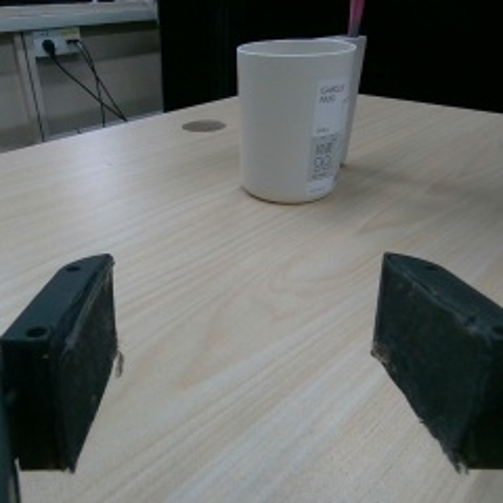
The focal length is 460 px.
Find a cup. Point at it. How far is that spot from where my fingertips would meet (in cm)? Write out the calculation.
Where the fingertips would meet: pixel (248, 281), depth ≈ 11.4 cm
Cup: pixel (294, 72), depth ≈ 26.5 cm
Ahead = object depth − fingertip depth = 26.5 − 11.4 = 15.1 cm
Right of the fingertips ≈ 4.0 cm
Down from the fingertips ≈ -11.2 cm
Total distance = √(ahead² + right² + down²) = √(15.1² + 4.0² + (-11.2)²) = 19.2 cm
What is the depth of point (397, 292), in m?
0.09
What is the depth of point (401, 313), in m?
0.09
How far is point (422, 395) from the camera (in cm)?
8.4
